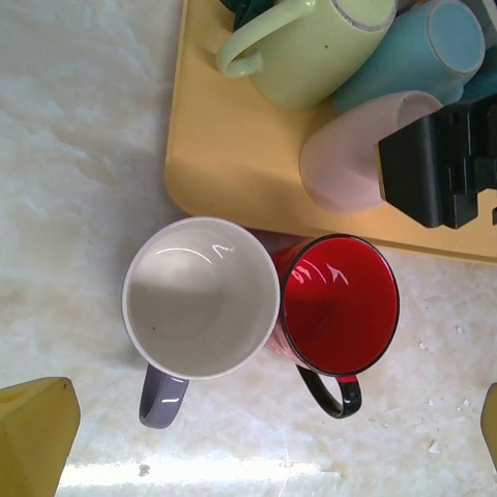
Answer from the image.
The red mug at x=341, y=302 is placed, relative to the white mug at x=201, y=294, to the right in this shot.
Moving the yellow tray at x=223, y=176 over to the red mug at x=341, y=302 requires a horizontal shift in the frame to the right.
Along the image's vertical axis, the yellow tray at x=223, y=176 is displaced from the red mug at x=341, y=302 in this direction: up.
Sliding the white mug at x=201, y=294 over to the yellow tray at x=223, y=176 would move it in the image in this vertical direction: up.
